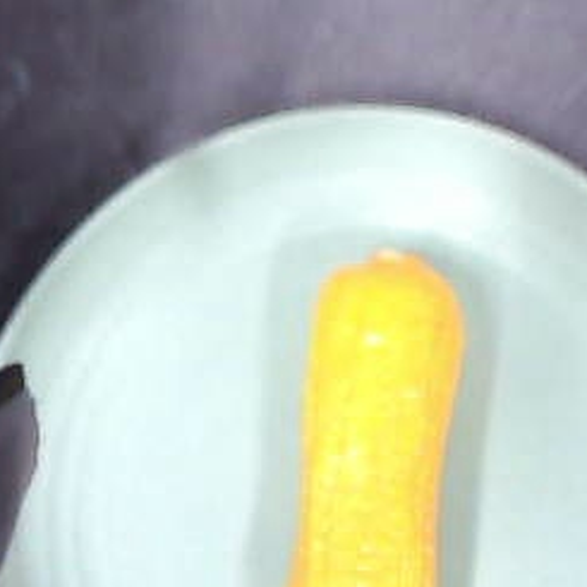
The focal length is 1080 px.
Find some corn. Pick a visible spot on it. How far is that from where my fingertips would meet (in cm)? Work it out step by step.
Where the fingertips would meet: at (375, 392), depth ≈ 13.4 cm
Corn: at (386, 353), depth ≈ 26.1 cm
Ahead = object depth − fingertip depth = 26.1 − 13.4 = 12.7 cm
Right of the fingertips ≈ 0.3 cm
Down from the fingertips ≈ 1.5 cm
Total distance = √(ahead² + right² + down²) = √(12.7² + 0.3² + 1.5²) = 12.8 cm
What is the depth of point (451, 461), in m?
0.289
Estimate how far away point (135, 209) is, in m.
0.298
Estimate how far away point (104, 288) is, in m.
0.298
